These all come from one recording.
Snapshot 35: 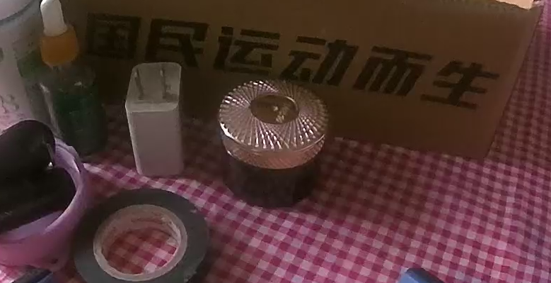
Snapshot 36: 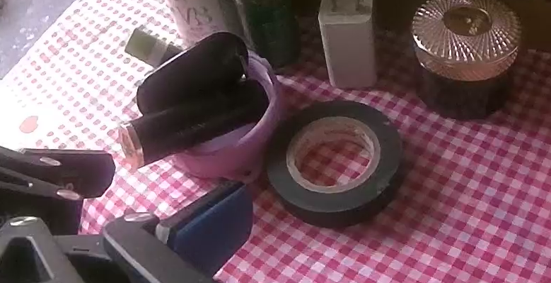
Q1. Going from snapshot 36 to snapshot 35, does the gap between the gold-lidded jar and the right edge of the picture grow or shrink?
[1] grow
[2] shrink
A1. 1

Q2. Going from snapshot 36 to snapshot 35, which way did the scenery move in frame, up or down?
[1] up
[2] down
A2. 2

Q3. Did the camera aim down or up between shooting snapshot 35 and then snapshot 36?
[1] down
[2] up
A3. 1

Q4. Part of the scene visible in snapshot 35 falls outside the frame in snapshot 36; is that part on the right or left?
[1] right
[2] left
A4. 1

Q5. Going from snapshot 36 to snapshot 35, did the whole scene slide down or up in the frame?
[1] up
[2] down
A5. 2

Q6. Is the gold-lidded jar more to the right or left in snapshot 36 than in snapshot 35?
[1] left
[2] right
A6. 2

